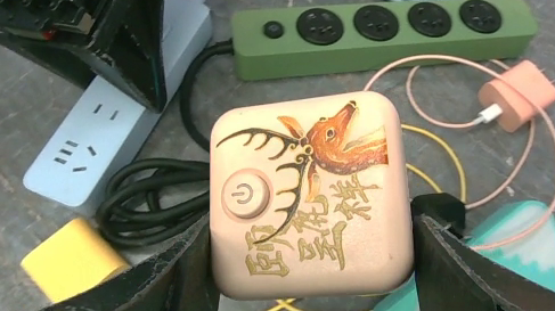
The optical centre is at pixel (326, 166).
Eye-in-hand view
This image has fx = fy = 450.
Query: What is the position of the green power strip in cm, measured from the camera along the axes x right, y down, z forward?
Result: -2.9, -9.1, 33.0
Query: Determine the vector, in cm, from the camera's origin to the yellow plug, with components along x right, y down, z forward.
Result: -14.6, 5.5, 25.6
